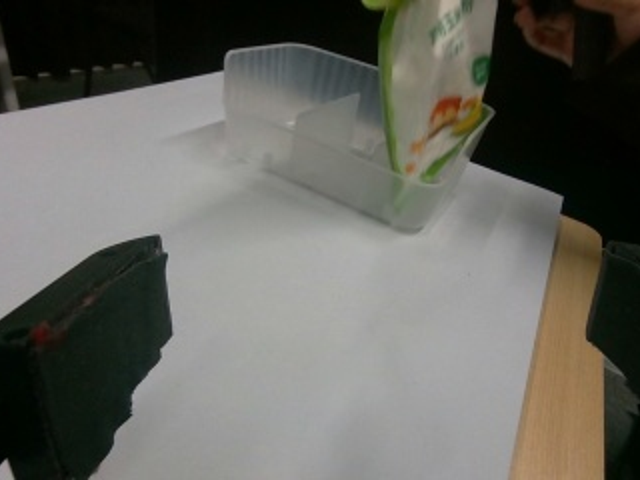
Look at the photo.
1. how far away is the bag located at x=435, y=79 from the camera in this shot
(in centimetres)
29.3cm
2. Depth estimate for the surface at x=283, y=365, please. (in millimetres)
241mm
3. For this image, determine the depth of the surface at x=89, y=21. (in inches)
87.0in
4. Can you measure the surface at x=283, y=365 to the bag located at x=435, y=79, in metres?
0.211m
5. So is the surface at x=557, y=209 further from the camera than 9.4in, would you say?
Yes
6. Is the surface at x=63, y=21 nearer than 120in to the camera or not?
Yes
